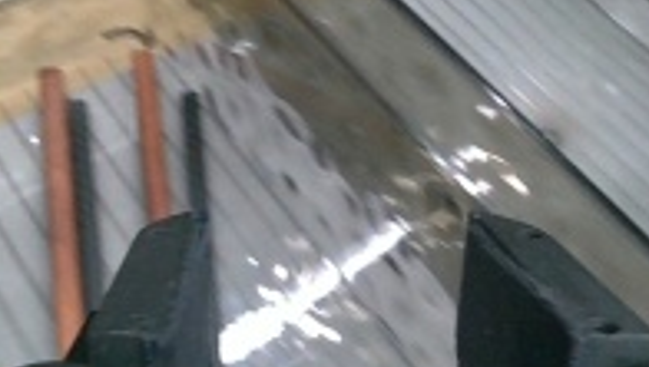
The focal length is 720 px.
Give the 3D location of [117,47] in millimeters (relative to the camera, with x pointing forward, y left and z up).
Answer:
(259, 75, 49)

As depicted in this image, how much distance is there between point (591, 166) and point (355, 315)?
11.0 cm

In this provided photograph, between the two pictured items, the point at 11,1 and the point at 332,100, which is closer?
the point at 332,100

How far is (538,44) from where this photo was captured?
29.9 cm

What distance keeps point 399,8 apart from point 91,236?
0.11m

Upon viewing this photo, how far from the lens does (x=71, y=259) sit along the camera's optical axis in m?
0.21

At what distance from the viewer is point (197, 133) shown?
24.3cm

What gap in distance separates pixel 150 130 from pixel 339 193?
0.07 m

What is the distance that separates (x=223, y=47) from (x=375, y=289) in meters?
0.09

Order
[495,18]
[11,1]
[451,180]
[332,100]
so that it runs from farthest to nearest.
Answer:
[495,18] > [11,1] > [332,100] > [451,180]

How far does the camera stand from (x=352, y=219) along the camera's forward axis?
207mm

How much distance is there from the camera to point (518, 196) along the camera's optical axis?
181mm

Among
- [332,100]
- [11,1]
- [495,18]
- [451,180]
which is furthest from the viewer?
[495,18]

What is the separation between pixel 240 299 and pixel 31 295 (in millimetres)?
61

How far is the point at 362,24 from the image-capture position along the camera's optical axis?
7.78 inches

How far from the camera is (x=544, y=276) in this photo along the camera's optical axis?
0.279 ft

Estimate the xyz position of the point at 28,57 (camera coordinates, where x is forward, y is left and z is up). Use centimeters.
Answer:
(23.8, 10.0, 4.2)

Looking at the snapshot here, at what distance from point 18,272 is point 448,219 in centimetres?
12.5

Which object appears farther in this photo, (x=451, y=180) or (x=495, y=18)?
(x=495, y=18)

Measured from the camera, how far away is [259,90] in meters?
0.22

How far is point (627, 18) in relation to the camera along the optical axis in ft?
1.02

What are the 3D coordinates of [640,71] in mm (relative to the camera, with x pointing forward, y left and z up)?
(300, -126, 45)

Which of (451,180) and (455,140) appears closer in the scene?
(451,180)
